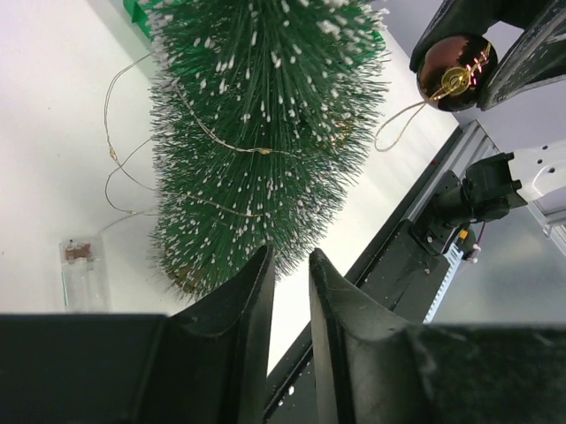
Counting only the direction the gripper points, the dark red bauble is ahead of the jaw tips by 7.0 cm.
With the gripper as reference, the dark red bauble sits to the right.
